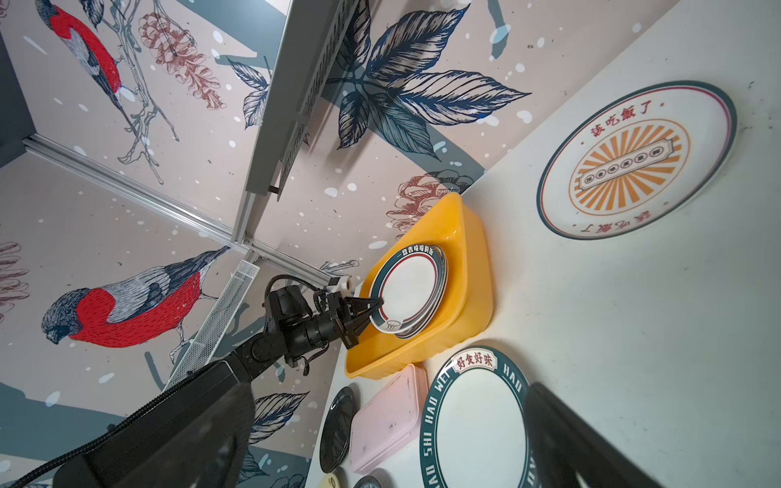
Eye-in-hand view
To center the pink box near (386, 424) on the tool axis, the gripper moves 0.1 cm left and 34.5 cm down.
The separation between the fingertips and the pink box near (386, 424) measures 39.8 cm.
